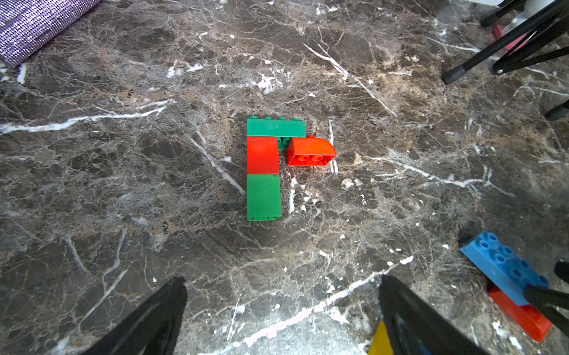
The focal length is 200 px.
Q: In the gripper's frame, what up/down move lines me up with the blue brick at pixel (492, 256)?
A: 8.8cm down
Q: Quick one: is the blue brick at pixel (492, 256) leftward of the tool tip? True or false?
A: False
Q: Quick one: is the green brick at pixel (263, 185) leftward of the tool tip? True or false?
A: True
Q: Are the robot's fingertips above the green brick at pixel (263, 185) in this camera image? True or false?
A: False
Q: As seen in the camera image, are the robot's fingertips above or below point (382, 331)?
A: Above
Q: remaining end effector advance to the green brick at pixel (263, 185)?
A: 10.2cm
